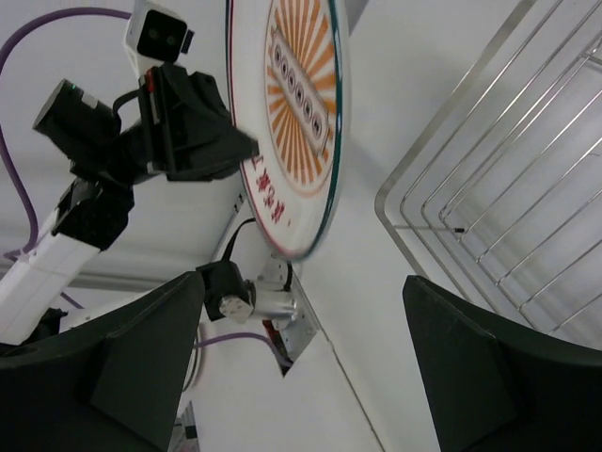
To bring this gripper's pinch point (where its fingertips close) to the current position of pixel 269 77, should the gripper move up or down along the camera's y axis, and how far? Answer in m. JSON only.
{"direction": "up", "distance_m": 0.131}

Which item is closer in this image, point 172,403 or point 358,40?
point 172,403

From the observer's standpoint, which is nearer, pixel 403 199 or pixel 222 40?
pixel 403 199

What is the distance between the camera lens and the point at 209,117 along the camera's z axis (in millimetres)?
314

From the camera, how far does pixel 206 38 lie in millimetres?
669

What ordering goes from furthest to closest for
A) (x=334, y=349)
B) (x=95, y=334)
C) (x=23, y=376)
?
(x=334, y=349) → (x=95, y=334) → (x=23, y=376)

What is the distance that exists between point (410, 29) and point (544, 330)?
434 millimetres

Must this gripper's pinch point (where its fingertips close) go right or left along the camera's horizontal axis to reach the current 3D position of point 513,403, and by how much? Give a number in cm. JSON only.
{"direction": "right", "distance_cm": 4.3}

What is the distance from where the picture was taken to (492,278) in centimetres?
36.8

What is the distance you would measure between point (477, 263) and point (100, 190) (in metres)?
0.40

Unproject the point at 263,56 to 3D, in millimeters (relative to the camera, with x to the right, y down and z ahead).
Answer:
(-32, -126, 268)

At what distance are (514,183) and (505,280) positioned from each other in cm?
9.8

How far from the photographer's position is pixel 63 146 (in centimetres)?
34.7

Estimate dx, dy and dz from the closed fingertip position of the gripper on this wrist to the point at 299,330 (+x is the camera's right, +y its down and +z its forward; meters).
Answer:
(-0.011, 0.142, 0.460)

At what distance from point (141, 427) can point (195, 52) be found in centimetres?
71.3

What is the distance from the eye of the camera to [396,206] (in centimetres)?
49.7

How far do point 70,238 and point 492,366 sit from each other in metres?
0.44

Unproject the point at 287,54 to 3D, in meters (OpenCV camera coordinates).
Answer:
(-0.013, -0.111, 0.232)

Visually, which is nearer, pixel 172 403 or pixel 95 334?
pixel 95 334

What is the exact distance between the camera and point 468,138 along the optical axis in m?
0.43

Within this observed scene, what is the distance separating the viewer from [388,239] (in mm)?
500

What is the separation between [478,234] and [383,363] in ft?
0.65

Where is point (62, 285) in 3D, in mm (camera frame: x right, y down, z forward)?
(-293, 66, 438)

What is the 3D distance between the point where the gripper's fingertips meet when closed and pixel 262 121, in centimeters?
17.7

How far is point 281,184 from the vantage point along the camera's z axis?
0.26m

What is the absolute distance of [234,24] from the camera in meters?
0.29

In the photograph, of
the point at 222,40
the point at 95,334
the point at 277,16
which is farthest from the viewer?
the point at 222,40
